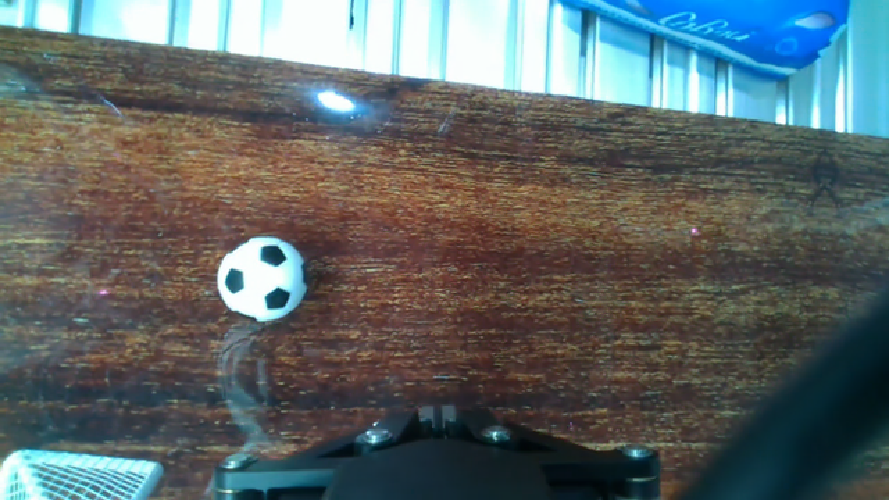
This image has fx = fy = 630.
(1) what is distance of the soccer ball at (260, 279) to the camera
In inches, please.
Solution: That's 9.8 in.
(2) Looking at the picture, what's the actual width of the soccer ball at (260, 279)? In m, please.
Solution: About 0.034 m.
